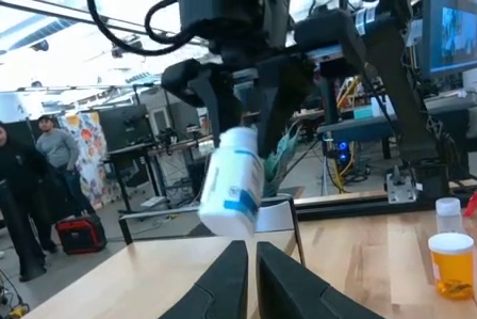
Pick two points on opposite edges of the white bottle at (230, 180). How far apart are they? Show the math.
Actual size ≈ 4.2 cm
Edge pixels: (207, 175), (262, 187)
Apparent size = √((262 - 207)² + (187 - 175)²) = 56 px
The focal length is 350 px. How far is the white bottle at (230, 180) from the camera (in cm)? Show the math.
Depth = focal length · actual size / apparent size = 350 · 4.2 / 56 = 26.2 cm
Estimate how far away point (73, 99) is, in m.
4.397
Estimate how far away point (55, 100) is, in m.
4.313
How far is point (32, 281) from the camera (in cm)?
262.9
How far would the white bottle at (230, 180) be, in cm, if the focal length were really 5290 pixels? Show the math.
Depth = focal length · actual size / apparent size = 5290 · 4.2 / 56 = 396.8 cm
